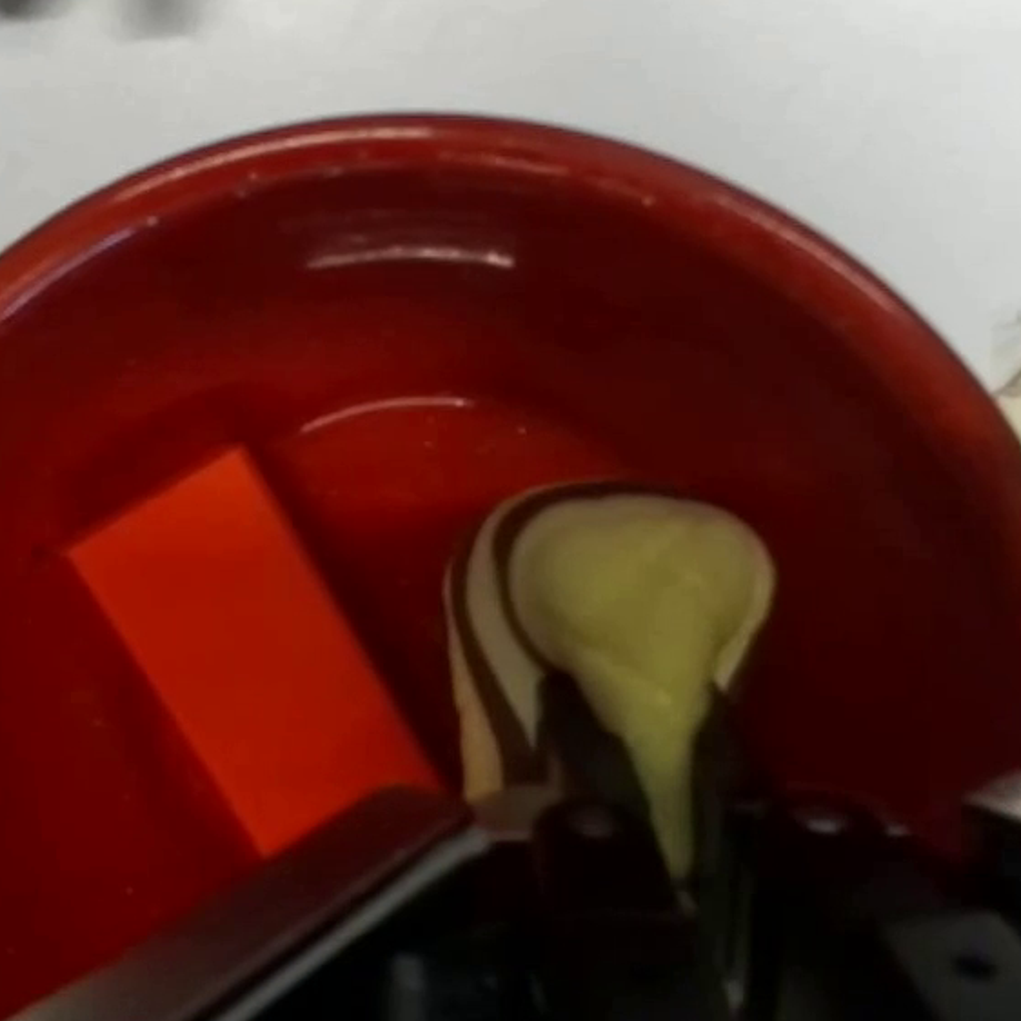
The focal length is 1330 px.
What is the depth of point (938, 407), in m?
0.15
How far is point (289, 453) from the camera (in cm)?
19.2
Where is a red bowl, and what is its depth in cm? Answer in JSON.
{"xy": [469, 309], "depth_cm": 17.6}
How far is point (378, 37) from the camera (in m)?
0.19
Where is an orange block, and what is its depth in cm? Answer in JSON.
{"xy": [211, 591], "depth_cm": 18.3}
